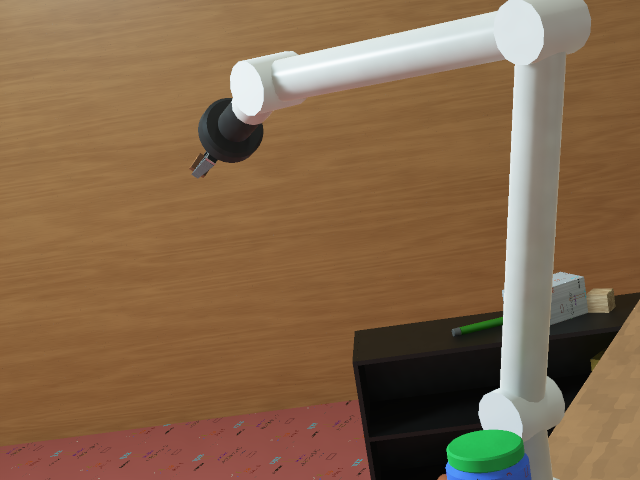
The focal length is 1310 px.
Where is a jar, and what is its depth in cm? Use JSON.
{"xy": [487, 457], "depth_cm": 121.1}
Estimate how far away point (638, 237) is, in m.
4.23
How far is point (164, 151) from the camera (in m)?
4.24
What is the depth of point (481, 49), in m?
1.24
